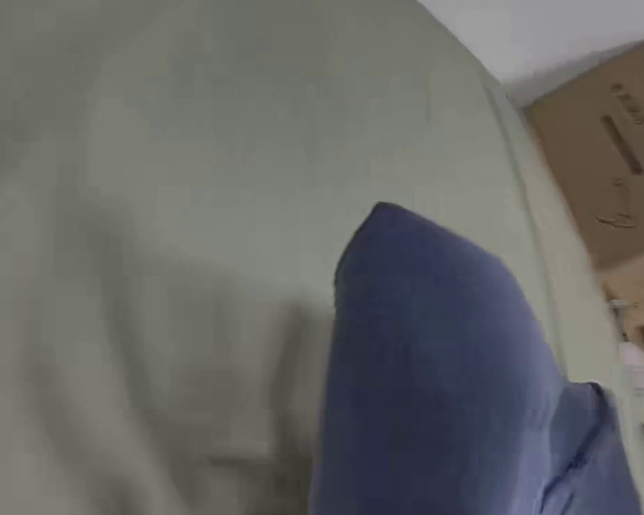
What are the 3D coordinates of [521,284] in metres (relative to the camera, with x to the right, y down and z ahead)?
(0.204, 0.020, 0.373)

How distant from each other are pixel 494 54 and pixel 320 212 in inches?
40.29

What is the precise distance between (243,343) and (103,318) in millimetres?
55

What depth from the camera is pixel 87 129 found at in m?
0.155

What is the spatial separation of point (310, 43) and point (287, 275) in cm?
23.7

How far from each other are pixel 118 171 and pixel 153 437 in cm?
10.8

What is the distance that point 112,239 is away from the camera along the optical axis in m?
0.141

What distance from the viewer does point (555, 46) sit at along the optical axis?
2.958ft

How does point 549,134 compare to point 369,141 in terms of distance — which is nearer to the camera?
point 369,141

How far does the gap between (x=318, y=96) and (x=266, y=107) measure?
5.9 centimetres

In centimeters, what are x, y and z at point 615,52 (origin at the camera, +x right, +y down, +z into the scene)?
(79.1, -67.6, 86.5)

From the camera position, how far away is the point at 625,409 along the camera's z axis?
511 millimetres

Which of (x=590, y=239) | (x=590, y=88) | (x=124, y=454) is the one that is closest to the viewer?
(x=124, y=454)

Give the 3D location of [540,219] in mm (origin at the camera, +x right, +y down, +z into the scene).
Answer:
(333, -75, 556)

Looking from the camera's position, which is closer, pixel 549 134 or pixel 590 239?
pixel 590 239

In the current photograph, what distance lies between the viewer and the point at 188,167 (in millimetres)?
179

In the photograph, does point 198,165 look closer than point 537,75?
Yes

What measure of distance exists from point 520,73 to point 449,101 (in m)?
0.707

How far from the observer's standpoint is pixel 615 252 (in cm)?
72.9

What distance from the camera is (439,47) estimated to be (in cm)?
66.5

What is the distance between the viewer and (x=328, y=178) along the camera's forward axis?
0.791ft

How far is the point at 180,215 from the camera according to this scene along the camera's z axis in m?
0.165

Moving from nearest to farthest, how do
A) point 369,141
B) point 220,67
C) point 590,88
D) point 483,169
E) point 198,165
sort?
point 198,165, point 220,67, point 369,141, point 483,169, point 590,88
